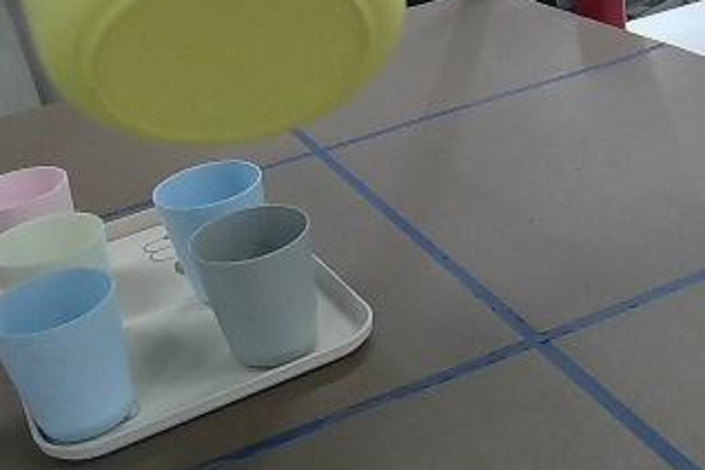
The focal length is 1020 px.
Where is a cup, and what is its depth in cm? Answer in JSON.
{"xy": [256, 258], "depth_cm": 66.2}
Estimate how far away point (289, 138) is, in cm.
101.2
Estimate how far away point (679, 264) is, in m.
0.683
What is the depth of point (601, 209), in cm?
77.3
